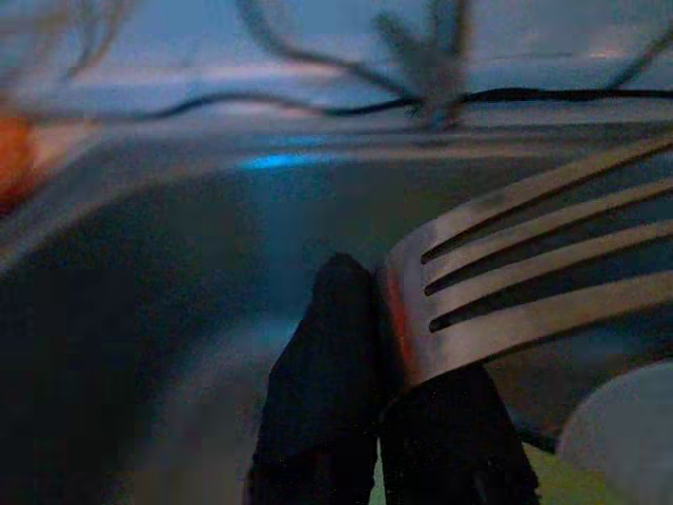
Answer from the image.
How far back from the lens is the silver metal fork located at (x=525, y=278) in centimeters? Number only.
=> 6.5
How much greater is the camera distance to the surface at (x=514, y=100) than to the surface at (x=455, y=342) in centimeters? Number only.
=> 27.5
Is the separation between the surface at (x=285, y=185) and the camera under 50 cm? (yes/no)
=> Yes
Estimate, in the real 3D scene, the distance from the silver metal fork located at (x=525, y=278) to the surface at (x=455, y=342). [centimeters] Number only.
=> 1.5
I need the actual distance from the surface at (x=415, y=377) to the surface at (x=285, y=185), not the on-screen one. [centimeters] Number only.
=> 24.5
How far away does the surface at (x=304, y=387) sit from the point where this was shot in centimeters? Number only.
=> 6.1
